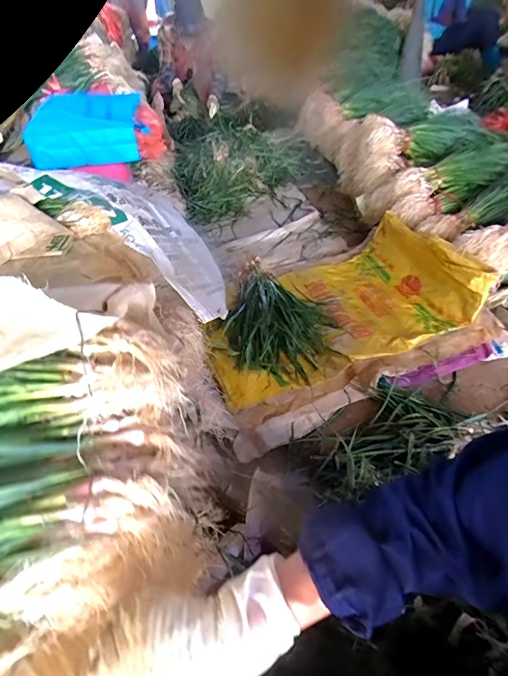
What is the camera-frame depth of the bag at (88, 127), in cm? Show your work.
Opposite edges: (22, 136), (135, 135)
Physical size parallel to the image plane ≈ 35.3 cm
Apparent size = √((135 − 22)² + (136 − 135)²) = 113 px
Focal length ≈ 390 px
Distance from the camera = focal length × physical size / apparent size = 390 × 35.3 / 113 = 121.8 cm
